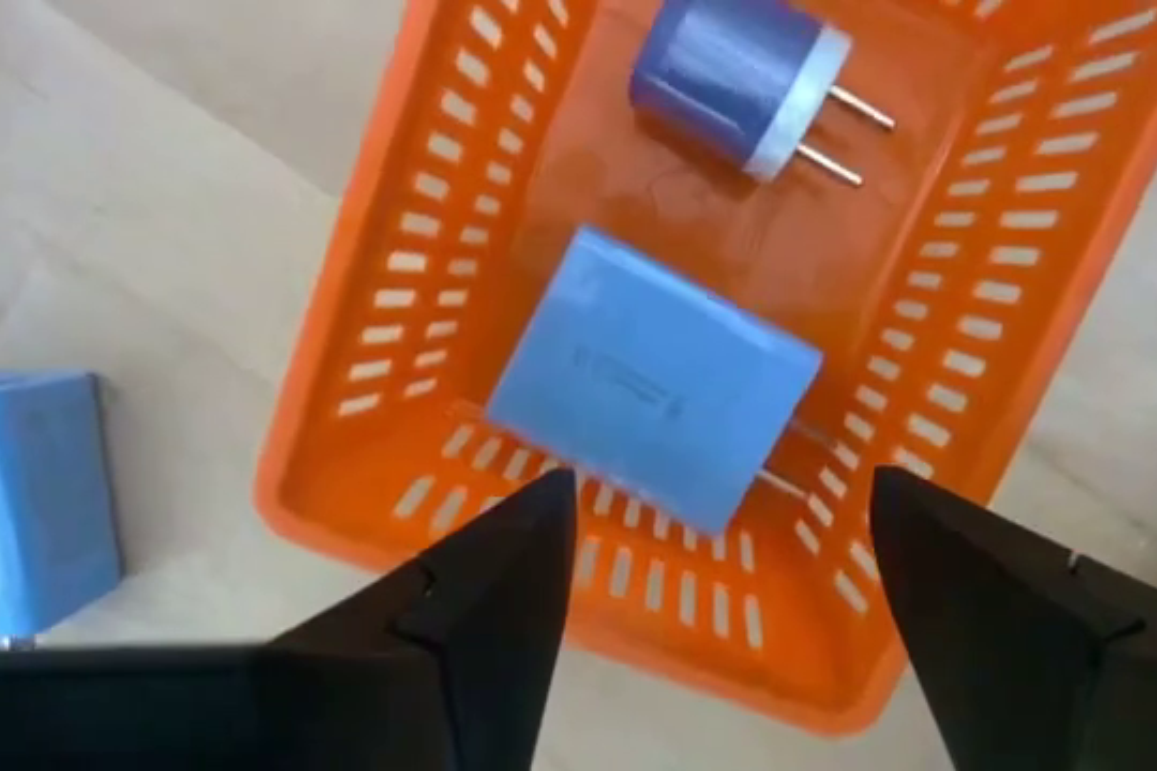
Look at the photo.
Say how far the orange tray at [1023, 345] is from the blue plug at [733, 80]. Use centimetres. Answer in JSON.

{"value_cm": 6.6}

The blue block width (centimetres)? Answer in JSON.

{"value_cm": 5.0}

